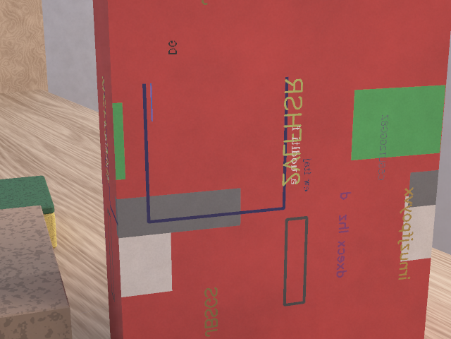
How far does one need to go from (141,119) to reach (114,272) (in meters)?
0.090

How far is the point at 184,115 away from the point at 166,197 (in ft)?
0.133

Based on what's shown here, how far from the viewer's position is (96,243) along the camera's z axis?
56.3cm

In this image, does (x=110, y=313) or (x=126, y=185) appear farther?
(x=110, y=313)

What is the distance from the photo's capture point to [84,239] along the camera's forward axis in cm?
57.1

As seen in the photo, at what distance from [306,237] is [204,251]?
5.5cm

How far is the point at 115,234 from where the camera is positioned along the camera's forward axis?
1.156 feet

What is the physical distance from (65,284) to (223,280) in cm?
17.2

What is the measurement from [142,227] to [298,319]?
0.103 metres

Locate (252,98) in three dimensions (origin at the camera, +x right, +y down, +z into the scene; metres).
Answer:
(0.013, -0.034, 0.340)

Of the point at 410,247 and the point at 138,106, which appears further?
the point at 410,247

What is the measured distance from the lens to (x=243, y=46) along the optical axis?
33.1 centimetres

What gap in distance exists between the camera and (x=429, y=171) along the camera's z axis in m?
0.379

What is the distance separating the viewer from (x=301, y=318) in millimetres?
381

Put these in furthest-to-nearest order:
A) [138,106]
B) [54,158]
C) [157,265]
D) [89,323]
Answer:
[54,158], [89,323], [157,265], [138,106]

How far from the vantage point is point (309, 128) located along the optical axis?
1.156 feet

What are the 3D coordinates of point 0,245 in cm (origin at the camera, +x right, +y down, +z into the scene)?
(-13.7, 4.6, 43.1)

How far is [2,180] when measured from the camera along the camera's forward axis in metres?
0.605

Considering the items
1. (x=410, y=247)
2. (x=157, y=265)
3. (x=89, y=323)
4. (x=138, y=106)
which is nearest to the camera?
(x=138, y=106)

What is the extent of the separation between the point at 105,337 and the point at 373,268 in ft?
0.535

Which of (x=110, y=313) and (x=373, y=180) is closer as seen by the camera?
(x=373, y=180)

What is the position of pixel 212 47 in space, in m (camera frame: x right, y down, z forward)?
(-0.006, -0.056, 0.327)

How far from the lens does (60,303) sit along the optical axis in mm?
358
